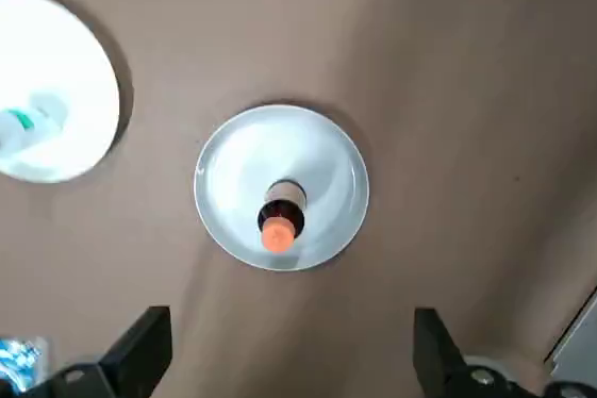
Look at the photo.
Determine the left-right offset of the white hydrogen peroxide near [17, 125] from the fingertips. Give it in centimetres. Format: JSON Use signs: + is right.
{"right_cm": -27.0}
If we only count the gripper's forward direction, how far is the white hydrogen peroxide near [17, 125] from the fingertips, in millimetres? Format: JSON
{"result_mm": 226}
